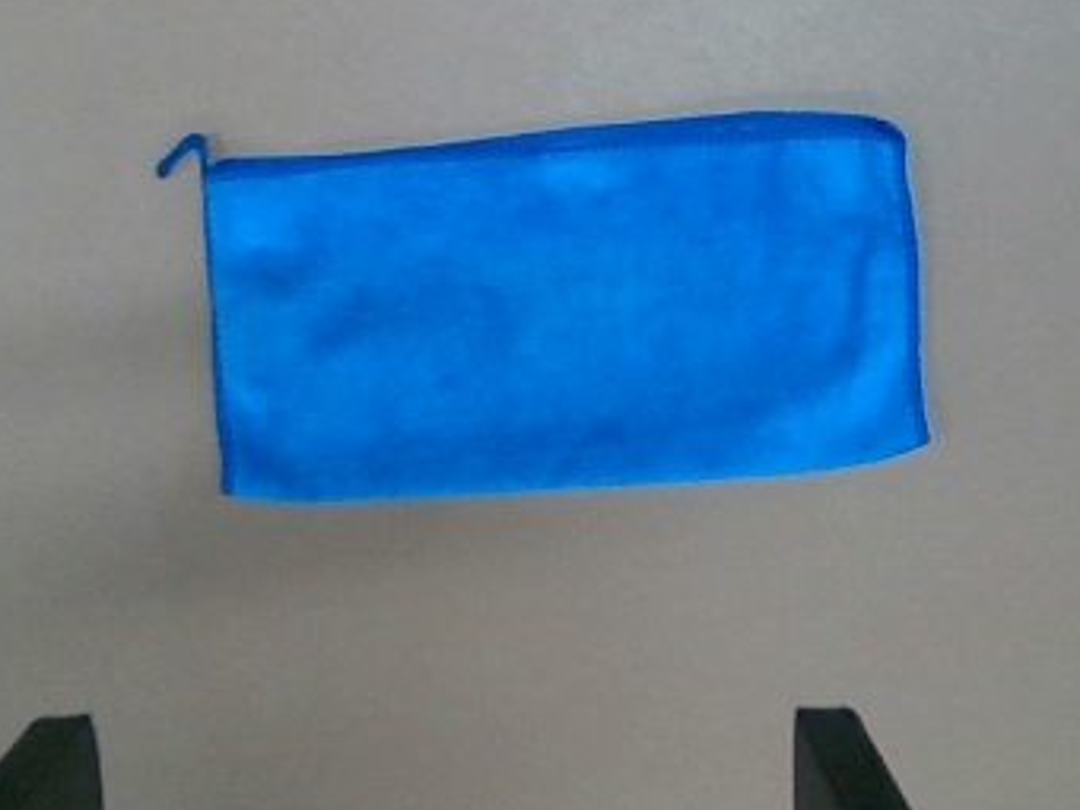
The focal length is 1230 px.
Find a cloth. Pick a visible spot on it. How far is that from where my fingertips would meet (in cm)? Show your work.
Where the fingertips would meet: at (447, 738), depth ≈ 16.4 cm
Cloth: at (624, 303), depth ≈ 52.0 cm
Ahead = object depth − fingertip depth = 52.0 − 16.4 = 35.6 cm
Right of the fingertips ≈ 5.1 cm
Down from the fingertips ≈ -5.5 cm
Total distance = √(ahead² + right² + down²) = √(35.6² + 5.1² + (-5.5)²) = 36.4 cm
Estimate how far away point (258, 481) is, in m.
0.532
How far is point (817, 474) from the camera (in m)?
0.528
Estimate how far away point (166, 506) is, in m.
0.537
